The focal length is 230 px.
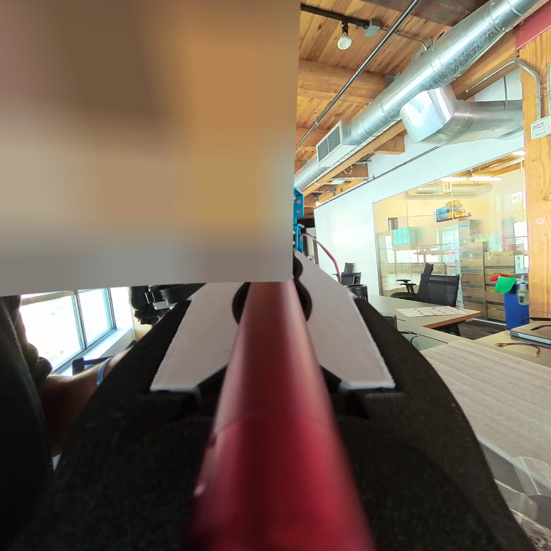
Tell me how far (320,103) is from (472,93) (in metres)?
1.727

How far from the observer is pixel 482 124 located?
243.4cm

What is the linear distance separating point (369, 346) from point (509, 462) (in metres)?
0.369

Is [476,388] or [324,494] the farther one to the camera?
[476,388]

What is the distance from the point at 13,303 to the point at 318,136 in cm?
449.8

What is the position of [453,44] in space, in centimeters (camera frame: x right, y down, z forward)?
(142.2, -184.6, 184.6)

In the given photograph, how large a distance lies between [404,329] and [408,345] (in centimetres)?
177.9

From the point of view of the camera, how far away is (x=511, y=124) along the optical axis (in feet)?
8.608

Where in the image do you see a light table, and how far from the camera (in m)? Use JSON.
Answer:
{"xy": [492, 387], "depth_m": 0.400}

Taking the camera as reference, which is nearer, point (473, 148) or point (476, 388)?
point (476, 388)

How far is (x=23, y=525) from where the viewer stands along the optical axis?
0.580ft

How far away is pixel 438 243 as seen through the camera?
422.6 cm

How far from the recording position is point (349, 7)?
6.613ft

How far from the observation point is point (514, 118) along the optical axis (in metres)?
2.576

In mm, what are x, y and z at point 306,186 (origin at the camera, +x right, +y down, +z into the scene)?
(644, -1826, 4738)

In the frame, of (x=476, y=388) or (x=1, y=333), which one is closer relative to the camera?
(x=1, y=333)

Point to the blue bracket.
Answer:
(297, 213)

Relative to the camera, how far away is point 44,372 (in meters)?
0.318

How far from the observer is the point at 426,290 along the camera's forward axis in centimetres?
251.6
